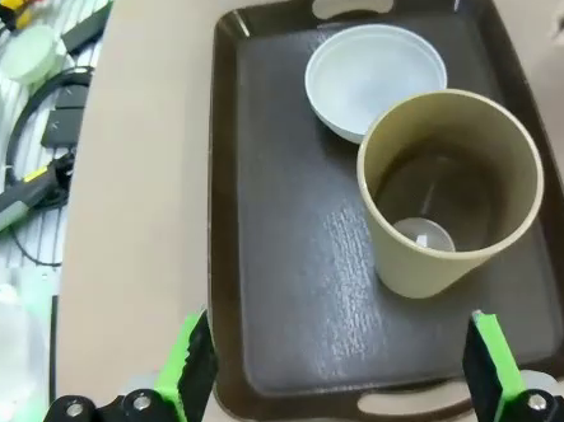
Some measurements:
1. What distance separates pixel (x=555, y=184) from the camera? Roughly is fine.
Its depth is about 13 inches.
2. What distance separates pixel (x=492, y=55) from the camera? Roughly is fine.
Its depth is about 15 inches.
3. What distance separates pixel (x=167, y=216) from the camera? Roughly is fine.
Its depth is about 16 inches.
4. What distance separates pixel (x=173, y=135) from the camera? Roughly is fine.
Its depth is about 17 inches.
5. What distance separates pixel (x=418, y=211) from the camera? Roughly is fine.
Its depth is about 13 inches.
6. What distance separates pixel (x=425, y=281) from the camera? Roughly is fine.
Its depth is about 10 inches.
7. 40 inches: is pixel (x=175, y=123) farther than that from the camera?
no
